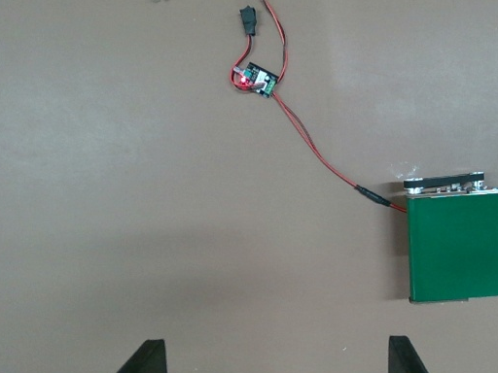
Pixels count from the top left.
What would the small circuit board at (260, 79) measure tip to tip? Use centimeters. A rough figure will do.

~5 cm

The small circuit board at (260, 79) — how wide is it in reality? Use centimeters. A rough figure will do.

~4 cm

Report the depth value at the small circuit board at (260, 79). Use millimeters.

~553 mm

